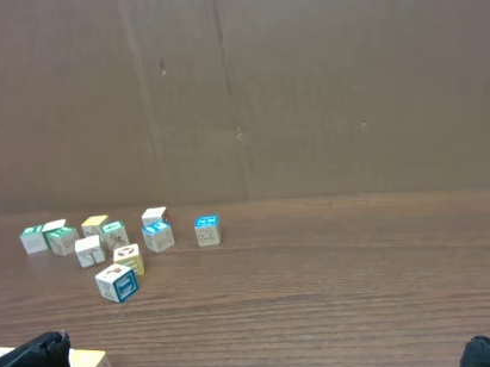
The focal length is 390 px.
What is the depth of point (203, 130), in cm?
62.3
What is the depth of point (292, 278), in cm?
43.8
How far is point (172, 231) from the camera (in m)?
0.59
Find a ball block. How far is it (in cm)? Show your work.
Position in the image: (206, 222)
Edges: (205, 215), (210, 245)
Span in pixels = √((210 − 205)² + (245 − 215)²) = 30 px
Physical span ≈ 4.1 cm
Depth = focal length × physical span ÷ span in pixels = 390 × 4.1 ÷ 30 = 53.3 cm
